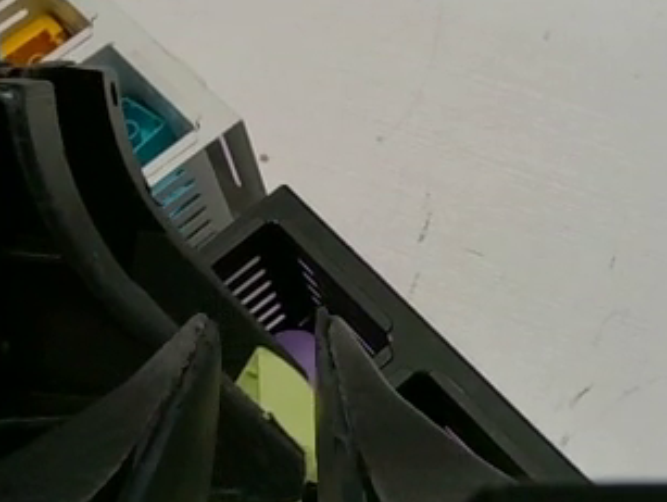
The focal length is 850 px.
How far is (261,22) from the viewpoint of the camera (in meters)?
0.588

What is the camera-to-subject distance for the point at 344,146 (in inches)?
21.02

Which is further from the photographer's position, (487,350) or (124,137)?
(487,350)

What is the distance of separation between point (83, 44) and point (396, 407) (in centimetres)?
36.8

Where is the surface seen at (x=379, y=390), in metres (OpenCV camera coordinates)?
(0.006, 0.018, 0.108)

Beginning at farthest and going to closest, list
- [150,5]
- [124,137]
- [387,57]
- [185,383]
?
[150,5] > [387,57] > [124,137] > [185,383]

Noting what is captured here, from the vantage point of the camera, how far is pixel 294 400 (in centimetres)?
25.4

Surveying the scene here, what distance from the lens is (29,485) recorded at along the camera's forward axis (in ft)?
0.248

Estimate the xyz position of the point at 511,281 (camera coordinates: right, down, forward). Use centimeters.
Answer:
(9.9, 1.7, 48.0)

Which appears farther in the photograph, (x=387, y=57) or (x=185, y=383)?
(x=387, y=57)

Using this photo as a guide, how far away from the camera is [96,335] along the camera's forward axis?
200 millimetres

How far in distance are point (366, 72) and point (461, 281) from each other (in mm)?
162

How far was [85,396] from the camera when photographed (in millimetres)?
204

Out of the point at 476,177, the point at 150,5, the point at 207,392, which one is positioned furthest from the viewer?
the point at 150,5

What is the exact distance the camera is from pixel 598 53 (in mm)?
545

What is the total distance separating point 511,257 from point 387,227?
0.073 metres

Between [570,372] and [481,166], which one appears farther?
[481,166]

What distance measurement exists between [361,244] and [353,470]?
0.414m

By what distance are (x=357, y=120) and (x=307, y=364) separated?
0.656ft

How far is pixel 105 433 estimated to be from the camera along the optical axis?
92mm

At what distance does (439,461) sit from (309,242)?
0.889 feet

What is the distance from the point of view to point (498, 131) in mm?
527

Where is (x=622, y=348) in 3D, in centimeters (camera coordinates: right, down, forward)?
(15.2, 5.2, 45.5)
